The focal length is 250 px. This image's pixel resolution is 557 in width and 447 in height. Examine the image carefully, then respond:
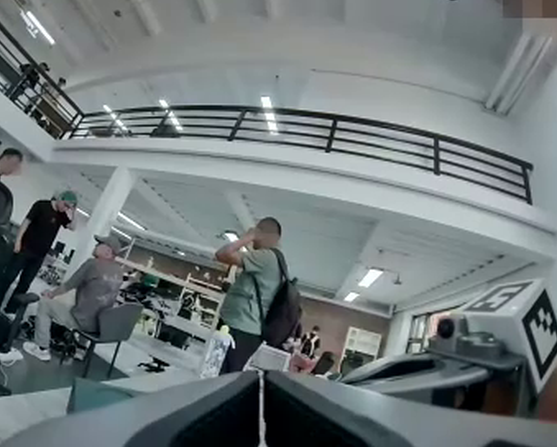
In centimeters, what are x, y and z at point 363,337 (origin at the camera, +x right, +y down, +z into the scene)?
(177.4, 229.8, 462.5)

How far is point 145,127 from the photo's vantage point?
382.3cm

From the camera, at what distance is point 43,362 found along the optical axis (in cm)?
142.1

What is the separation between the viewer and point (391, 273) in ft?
12.336

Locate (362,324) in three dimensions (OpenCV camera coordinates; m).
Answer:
(1.755, 2.057, 4.750)

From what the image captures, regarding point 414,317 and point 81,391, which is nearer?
point 81,391

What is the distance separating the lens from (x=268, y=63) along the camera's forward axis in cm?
386.7

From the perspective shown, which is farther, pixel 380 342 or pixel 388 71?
pixel 380 342

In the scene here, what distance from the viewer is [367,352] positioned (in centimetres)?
450.2

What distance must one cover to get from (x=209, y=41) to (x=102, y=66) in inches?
118.78

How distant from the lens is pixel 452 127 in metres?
2.911

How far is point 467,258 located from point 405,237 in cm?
101.0

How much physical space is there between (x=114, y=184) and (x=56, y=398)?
10.676 feet

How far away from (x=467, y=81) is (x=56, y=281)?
33.709 ft

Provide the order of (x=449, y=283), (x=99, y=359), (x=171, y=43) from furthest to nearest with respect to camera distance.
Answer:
(x=171, y=43)
(x=449, y=283)
(x=99, y=359)

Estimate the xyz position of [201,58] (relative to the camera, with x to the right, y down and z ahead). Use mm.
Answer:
(-1378, -3106, 4096)

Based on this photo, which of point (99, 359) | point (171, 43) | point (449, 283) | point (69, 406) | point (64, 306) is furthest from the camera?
point (171, 43)

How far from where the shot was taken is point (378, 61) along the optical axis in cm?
346.5

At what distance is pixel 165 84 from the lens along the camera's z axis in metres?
5.790

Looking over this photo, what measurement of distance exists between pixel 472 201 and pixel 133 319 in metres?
3.337

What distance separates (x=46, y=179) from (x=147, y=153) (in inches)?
144.56

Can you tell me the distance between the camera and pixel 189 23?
4.543 metres

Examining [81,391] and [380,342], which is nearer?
[81,391]
